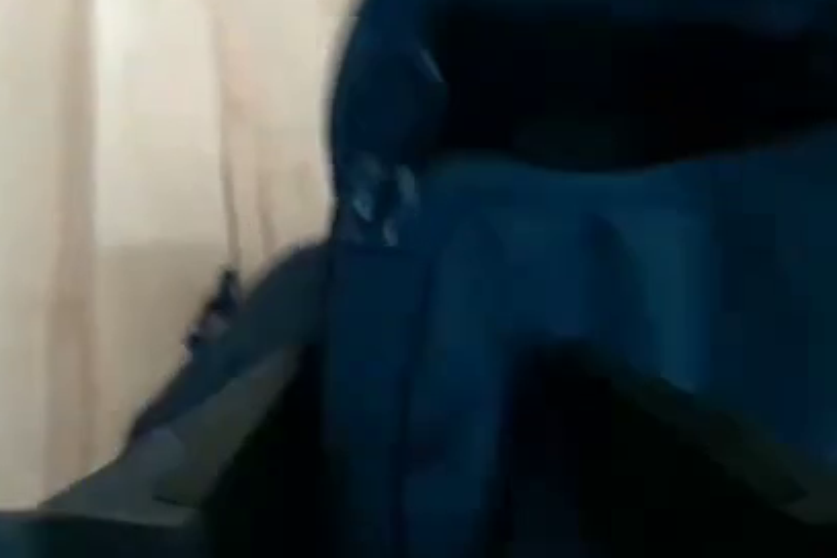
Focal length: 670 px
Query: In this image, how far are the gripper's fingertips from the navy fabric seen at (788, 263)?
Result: I estimate 61 mm.
